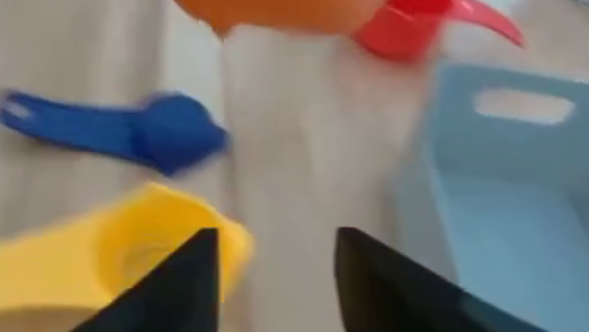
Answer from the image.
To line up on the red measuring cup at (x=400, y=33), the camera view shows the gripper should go up.
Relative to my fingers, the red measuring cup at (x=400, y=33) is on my right.
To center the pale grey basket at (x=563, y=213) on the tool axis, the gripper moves 7.8 in right and 3.3 in down.
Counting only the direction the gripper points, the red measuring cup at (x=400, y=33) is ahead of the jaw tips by 11.4 in.
